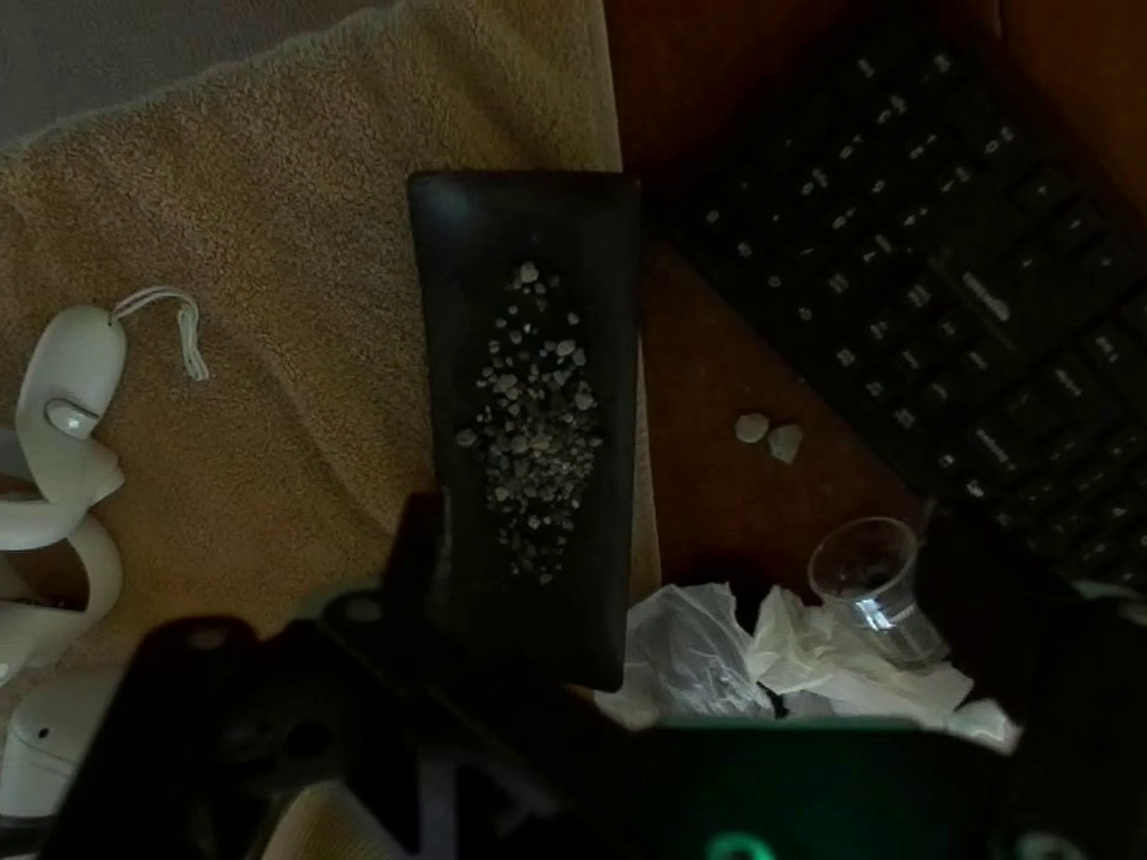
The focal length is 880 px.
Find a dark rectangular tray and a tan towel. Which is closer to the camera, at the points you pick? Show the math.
Dark rectangular tray: pixel (525, 220), depth ≈ 37.8 cm
Tan towel: pixel (292, 358), depth ≈ 44.2 cm
Compare the depths: 37.8 < 44.2
Closer to the camera: dark rectangular tray
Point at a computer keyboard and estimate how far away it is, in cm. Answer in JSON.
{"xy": [987, 300], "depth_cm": 35.7}
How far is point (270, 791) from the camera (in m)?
0.11
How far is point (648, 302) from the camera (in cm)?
40.7
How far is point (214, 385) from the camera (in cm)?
46.7
